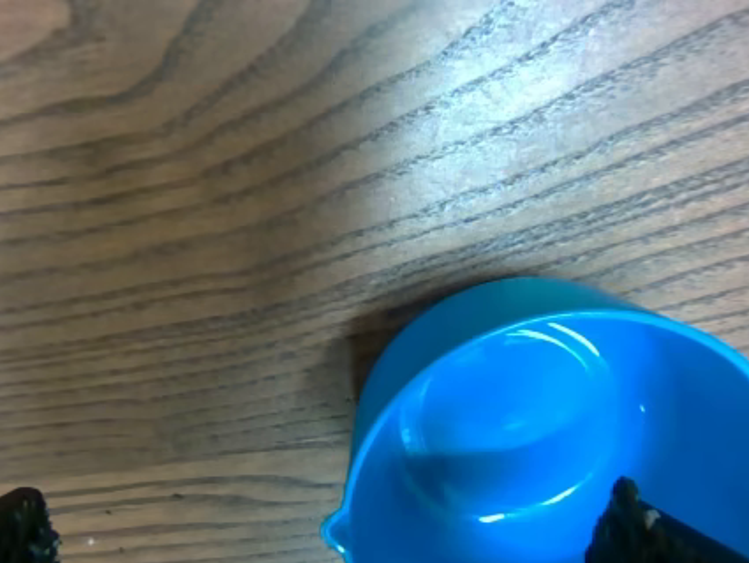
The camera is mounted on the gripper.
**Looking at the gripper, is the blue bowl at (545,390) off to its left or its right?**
Right.

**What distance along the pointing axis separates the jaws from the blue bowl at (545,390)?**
5.5 cm.

